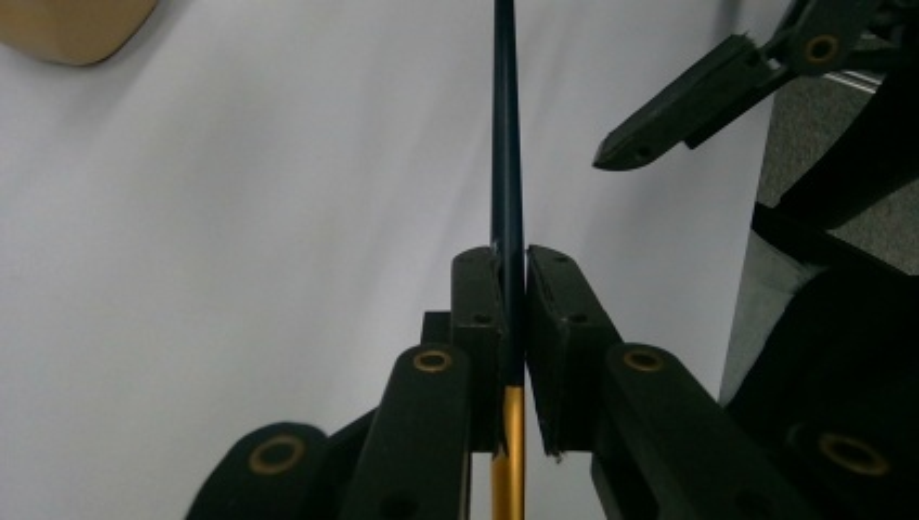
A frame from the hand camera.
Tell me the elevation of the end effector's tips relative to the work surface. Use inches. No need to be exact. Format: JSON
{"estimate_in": 3}
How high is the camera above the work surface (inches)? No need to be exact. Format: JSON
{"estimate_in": 8}
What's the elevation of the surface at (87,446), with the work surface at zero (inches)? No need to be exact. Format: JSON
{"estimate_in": 0}
